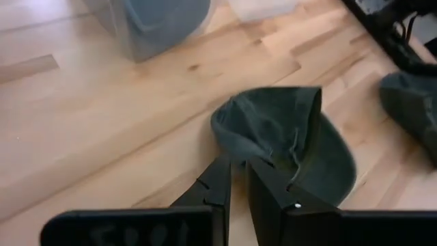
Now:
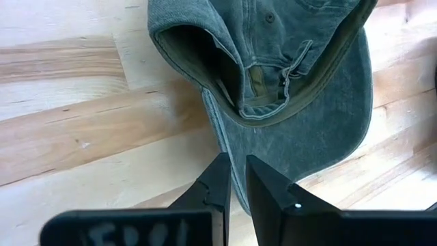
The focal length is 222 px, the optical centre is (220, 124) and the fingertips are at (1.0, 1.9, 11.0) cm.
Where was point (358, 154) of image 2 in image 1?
[361, 182]
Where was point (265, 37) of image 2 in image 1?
[269, 134]
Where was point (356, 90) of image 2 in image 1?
[335, 143]
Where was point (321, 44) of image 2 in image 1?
[303, 128]
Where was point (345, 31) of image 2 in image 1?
[312, 116]
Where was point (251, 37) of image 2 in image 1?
[264, 137]
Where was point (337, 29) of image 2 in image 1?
[308, 118]
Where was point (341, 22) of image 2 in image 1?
[309, 115]
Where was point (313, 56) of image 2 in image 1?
[302, 136]
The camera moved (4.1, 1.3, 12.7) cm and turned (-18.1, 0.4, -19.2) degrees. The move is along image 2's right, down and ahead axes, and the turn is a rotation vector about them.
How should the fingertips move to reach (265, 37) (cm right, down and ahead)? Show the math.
Match in image 1: (269, 134)
Lens distortion: small
With the camera's turn undone = (269, 134) rotated by (18.1, -0.4, 19.2) degrees = (274, 80)
Shift in y = 80 − 37 = 43 px
Pixels from centre = 80 − 124 = -44 px
Depth = (focal length × move down − pixels from centre × move ahead) ÷ shift = (222 × 1.3 − (-44) × 12.7) ÷ 43 = (288.6 − (-558.8)) ÷ 43 = 847.4 ÷ 43 = 19.7 cm
Right of the camera = (x − centre x) × depth ÷ focal length = (265 − 220) × 19.7 ÷ 222 = 4.0 cm
Down from the camera = (y − centre y) × depth ÷ focal length = (37 − 124) × 19.7 ÷ 222 = -7.7 cm
Offset = (right, down, depth) − fingertips = (4.0, -7.7, 19.7) − (1.0, 1.9, 11.0) = (3.0, -9.6, 8.7) cm
Would closing now pinch that exact spot? no
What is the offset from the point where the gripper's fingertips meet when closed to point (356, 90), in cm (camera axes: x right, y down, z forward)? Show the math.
Match in image 1: (335, 143)
Lens distortion: small
With the camera's turn undone = (335, 143) rotated by (18.1, -0.4, 19.2) degrees = (332, 110)
Shift in x = 332 − 356 = -24 px
Pixels from centre = 332 − 220 = 112 px
Depth = (focal length × move right − pixels from centre × move ahead) ÷ shift = (222 × 4.1 − 112 × 12.7) ÷ (-24) = (910.2 − 1422.4) ÷ (-24) = -512.2 ÷ (-24) = 21.3 cm
Right of the camera = (x − centre x) × depth ÷ focal length = (356 − 220) × 21.3 ÷ 222 = 13.0 cm
Down from the camera = (y − centre y) × depth ÷ focal length = (90 − 124) × 21.3 ÷ 222 = -3.3 cm
Offset = (right, down, depth) − fingertips = (13.0, -3.3, 21.3) − (1.0, 1.9, 11.0) = (12.0, -5.2, 10.3) cm
Would closing now pinch that exact spot? no
